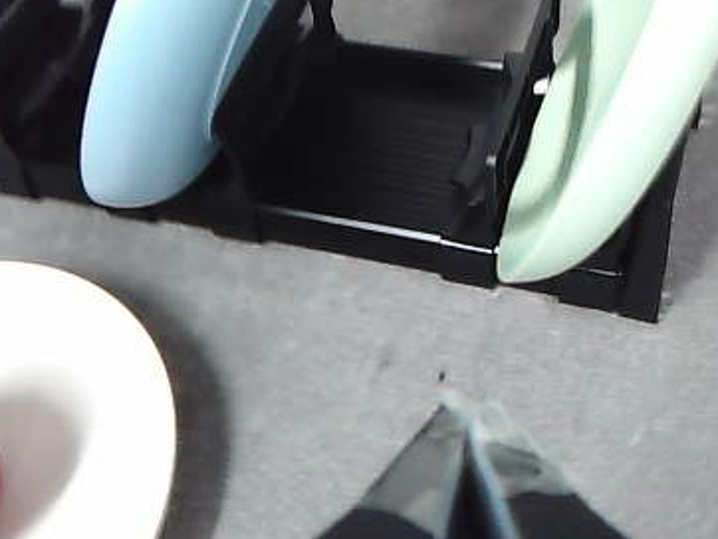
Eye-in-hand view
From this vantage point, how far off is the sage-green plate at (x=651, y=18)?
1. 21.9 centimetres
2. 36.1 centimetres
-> 1
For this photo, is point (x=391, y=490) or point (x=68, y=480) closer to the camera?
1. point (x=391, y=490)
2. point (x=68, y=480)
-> 1
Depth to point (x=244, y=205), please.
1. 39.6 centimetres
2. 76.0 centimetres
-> 1
